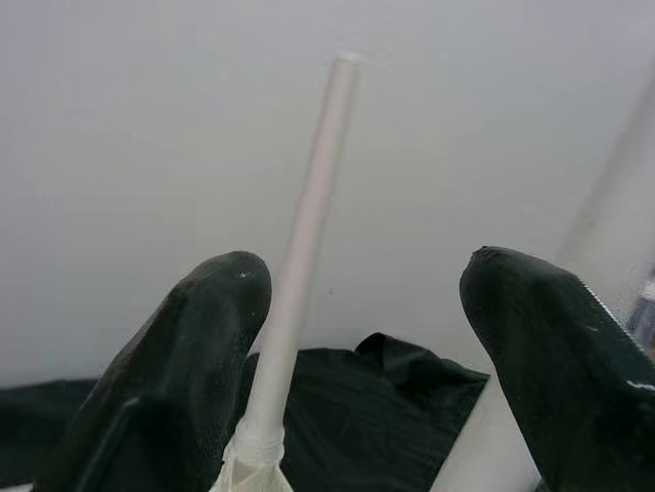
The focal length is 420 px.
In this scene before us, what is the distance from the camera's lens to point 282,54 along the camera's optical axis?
47.8 cm

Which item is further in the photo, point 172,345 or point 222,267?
point 222,267

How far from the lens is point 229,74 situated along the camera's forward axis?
18.42 inches

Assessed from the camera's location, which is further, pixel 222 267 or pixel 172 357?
pixel 222 267

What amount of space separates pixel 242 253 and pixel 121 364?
0.040m

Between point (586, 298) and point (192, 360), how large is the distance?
0.064m

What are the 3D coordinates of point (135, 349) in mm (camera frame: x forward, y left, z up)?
(63, 30, -16)

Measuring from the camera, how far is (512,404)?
0.262 feet

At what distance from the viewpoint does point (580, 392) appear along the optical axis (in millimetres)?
61

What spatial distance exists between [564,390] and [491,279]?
0.028 meters

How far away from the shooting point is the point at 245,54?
1.526 feet

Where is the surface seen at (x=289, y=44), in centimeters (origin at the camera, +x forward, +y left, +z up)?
(47.5, 4.9, 22.4)

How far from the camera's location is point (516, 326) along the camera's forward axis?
7.7 cm

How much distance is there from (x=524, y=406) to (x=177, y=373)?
0.196ft

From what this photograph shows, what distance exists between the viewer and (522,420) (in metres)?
0.076

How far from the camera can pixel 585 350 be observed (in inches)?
2.40

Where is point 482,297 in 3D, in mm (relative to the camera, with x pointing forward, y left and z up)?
(92, -33, -12)

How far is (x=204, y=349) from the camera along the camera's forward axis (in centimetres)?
6.6

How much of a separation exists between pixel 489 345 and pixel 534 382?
0.018 meters
